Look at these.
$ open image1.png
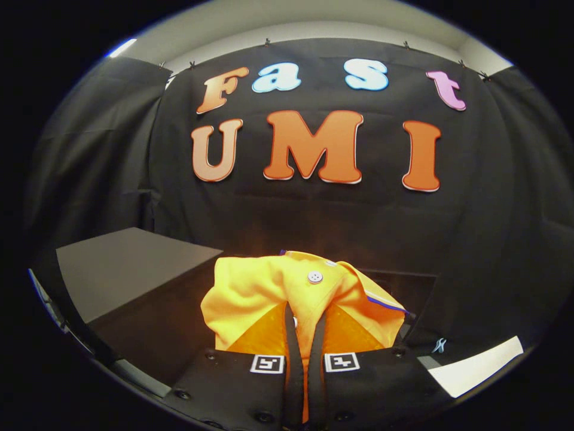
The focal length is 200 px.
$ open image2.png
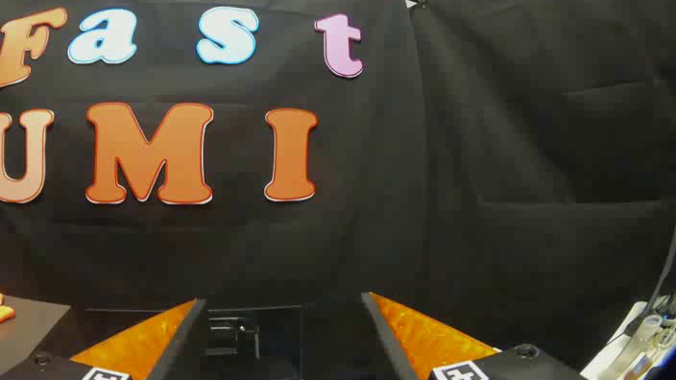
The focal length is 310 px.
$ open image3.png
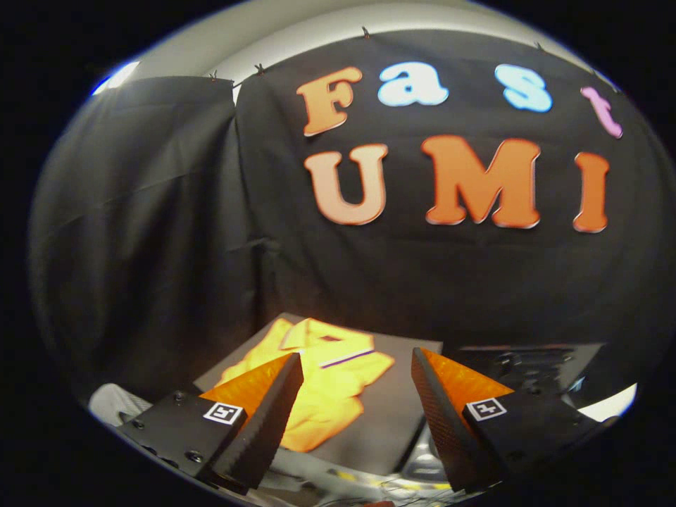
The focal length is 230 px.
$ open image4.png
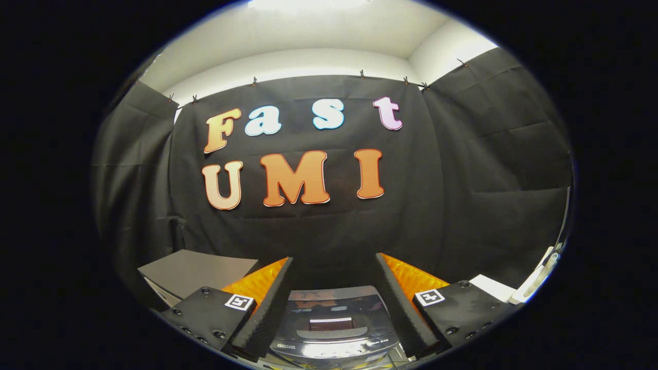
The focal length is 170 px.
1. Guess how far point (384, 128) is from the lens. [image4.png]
38.8 inches
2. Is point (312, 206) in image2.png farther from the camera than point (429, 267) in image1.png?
Yes
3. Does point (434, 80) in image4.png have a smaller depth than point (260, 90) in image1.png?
No
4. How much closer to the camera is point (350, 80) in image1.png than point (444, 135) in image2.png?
29.0 inches
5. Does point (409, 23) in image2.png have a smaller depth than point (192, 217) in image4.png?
No
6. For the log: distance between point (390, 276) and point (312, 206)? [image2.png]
20.2 inches
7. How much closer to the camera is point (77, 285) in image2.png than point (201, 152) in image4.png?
6.3 inches
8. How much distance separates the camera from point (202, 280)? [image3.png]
32.5 inches
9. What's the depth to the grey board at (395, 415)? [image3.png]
10.2 inches
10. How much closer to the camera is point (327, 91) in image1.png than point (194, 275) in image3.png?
4.9 inches
